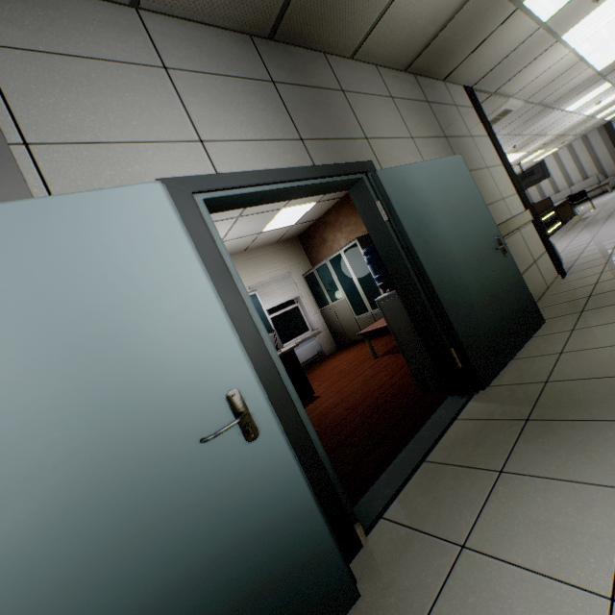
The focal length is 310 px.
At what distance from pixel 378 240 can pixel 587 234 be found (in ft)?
24.7

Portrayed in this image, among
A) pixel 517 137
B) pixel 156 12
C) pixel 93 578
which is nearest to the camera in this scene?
pixel 93 578

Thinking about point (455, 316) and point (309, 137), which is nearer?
point (309, 137)

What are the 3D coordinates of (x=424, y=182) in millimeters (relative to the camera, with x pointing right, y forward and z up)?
(1086, 2859, 1166)

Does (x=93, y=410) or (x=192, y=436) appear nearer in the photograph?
(x=93, y=410)

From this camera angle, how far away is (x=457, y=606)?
115 centimetres

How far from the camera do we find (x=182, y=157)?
1716mm

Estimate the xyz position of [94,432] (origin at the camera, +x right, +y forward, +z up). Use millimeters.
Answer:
(-721, 1041, -425)

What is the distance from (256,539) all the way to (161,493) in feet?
1.35

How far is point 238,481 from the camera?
1.22 metres

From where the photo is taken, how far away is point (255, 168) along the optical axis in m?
1.98

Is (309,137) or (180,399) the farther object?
(309,137)

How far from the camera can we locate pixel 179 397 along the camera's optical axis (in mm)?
1190

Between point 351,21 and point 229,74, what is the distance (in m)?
1.33

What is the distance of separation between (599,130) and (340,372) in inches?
824

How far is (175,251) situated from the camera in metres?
1.32

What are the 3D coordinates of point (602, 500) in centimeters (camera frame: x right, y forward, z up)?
(122, 128, -80)

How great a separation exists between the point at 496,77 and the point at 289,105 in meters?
4.58

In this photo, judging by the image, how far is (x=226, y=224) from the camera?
548 cm

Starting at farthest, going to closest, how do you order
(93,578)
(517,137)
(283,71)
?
(517,137) > (283,71) > (93,578)

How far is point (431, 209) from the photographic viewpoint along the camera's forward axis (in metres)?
2.81

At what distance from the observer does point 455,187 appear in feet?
10.2

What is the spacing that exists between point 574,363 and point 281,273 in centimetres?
645
